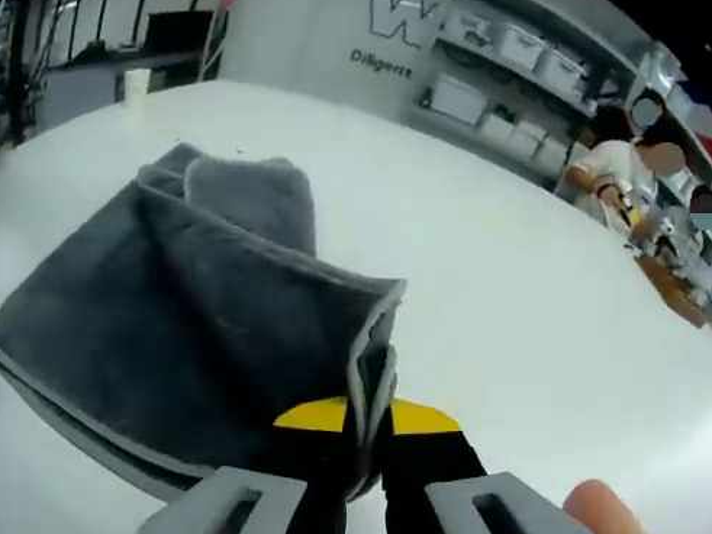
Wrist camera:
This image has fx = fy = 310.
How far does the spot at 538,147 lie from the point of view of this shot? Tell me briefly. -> The spot at 538,147 is at a depth of 1.968 metres.
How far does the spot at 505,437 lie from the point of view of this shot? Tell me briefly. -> The spot at 505,437 is at a depth of 0.186 metres.
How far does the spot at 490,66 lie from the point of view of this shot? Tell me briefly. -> The spot at 490,66 is at a depth of 1.935 metres.
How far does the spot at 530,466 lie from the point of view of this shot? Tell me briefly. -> The spot at 530,466 is at a depth of 0.167 metres.
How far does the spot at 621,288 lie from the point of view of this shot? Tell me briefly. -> The spot at 621,288 is at a depth of 0.498 metres.
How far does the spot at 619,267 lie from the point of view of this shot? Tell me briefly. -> The spot at 619,267 is at a depth of 0.609 metres.
